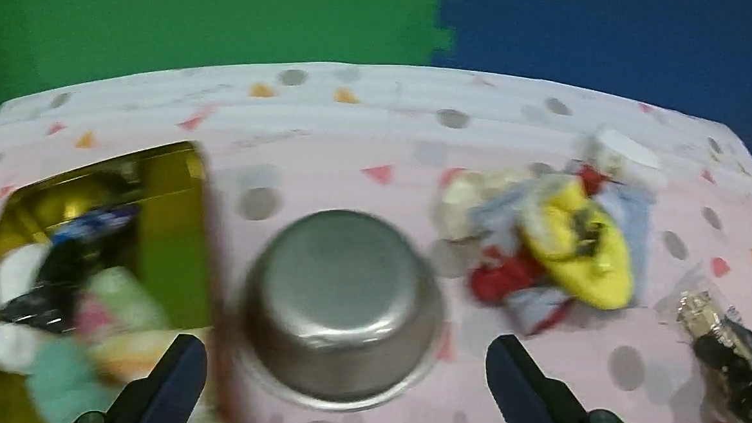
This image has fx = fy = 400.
Which half of the photo could be discarded by mistake without losing the part of the gold tin @ (169, 239), right or left?
right
Which image direction, left or right, takes a centred tool away from the gold tin @ (169, 239)?
right
